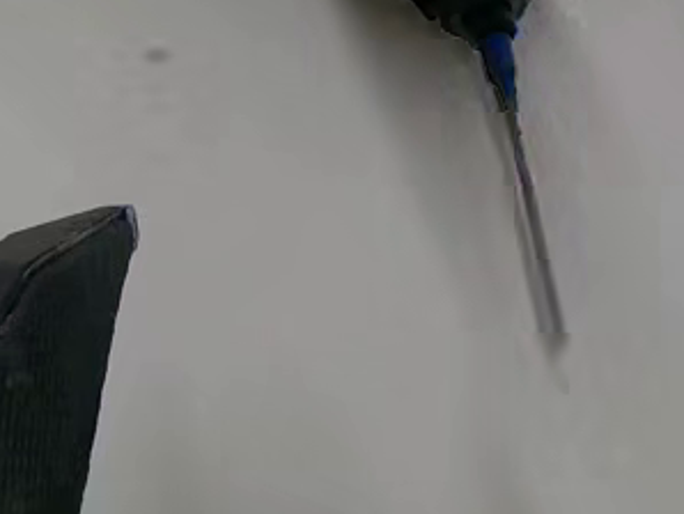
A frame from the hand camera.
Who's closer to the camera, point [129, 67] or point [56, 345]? point [56, 345]
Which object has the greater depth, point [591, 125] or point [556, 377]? point [591, 125]
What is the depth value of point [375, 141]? 27.0 cm
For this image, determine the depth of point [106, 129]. 24.8 cm
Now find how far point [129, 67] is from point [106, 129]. 2.1 cm
